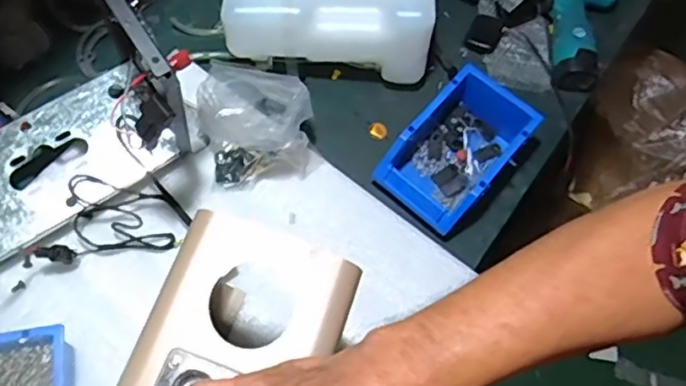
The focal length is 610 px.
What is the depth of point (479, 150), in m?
0.720
